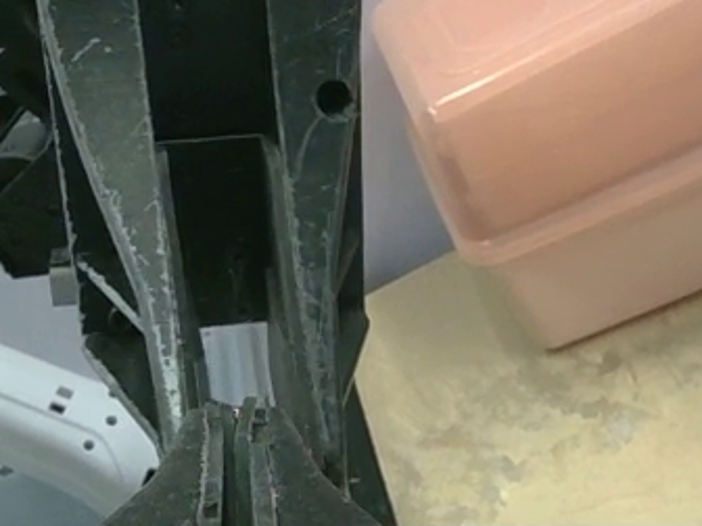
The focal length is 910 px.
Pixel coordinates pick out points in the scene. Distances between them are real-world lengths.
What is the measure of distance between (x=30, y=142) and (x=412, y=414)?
39.8 centimetres

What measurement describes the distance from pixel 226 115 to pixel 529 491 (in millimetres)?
418

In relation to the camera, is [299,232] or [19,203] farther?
[19,203]

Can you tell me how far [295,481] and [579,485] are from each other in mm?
483

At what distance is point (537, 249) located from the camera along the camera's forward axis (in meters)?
0.545

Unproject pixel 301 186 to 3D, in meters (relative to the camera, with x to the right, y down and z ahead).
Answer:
(-0.010, -0.016, 0.183)

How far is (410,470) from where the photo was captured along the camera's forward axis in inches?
24.13

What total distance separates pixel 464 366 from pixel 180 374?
51.0cm

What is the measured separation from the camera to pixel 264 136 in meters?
0.201

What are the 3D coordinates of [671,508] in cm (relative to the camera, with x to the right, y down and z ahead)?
(17.1, 13.2, 51.5)

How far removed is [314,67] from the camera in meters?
0.191

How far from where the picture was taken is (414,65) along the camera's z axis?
0.552 m

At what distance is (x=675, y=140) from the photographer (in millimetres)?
525

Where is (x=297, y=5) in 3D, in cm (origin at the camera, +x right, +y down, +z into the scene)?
(-1.2, -5.5, 19.1)

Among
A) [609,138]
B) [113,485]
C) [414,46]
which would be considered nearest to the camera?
[113,485]

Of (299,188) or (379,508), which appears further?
(379,508)

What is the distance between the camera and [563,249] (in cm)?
55.4

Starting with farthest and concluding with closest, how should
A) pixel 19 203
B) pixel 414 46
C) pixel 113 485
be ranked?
1. pixel 414 46
2. pixel 113 485
3. pixel 19 203

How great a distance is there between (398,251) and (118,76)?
0.619 meters

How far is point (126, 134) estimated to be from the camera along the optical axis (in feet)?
0.588

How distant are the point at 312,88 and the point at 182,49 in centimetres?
3.1

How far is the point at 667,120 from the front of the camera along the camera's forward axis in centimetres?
51.8
